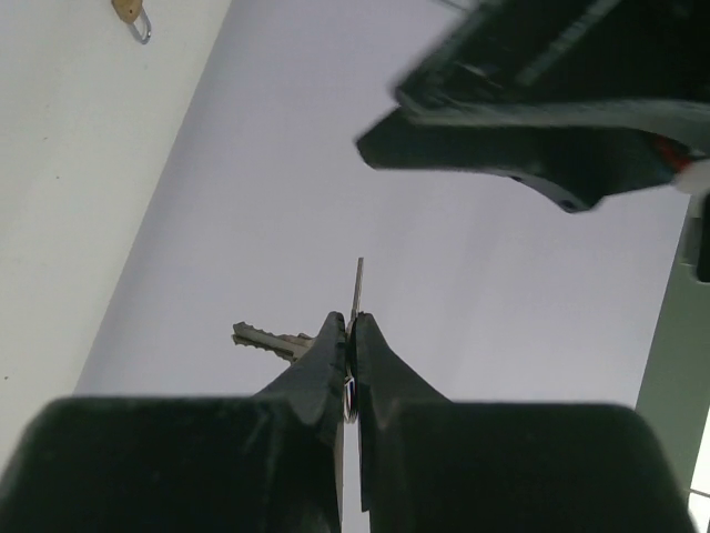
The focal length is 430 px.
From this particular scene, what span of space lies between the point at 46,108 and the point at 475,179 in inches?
24.33

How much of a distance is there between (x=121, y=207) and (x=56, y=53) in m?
0.240

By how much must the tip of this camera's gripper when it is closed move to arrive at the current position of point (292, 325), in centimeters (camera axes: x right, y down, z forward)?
(-10.2, 7.2, 54.2)

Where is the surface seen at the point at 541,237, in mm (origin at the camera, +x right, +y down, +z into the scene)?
(330, -58, 766)

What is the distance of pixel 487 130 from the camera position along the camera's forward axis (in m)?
0.195

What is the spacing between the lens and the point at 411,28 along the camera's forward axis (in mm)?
759

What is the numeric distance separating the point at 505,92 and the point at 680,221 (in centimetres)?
90.0

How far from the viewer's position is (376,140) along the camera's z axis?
18.9 centimetres

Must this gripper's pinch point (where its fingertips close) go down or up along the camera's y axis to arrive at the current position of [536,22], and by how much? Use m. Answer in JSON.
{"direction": "up", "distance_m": 0.088}

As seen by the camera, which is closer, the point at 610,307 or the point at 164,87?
the point at 164,87

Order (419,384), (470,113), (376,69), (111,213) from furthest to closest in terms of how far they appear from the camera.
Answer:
1. (376,69)
2. (111,213)
3. (470,113)
4. (419,384)

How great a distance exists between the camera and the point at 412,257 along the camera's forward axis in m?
0.731

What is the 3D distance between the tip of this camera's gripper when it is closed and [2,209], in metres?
0.336

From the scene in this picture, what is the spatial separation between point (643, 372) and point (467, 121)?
868mm

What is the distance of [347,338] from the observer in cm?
11.6

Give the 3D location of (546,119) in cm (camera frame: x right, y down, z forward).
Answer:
(5.5, -4.4, 12.5)

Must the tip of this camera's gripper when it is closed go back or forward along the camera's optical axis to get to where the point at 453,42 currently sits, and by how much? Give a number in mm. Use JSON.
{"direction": "back", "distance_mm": 30}

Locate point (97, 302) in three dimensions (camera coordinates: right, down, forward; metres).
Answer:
(-0.347, 0.044, 0.573)

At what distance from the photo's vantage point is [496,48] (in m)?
0.121

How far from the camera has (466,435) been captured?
33 mm

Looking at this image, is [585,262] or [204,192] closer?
[204,192]

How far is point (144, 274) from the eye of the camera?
0.650m

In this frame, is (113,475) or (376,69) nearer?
(113,475)

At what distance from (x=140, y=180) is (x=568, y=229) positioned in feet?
2.301

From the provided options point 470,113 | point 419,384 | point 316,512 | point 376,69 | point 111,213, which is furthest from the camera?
point 376,69

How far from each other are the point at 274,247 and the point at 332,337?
593 mm

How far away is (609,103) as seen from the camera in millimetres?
124
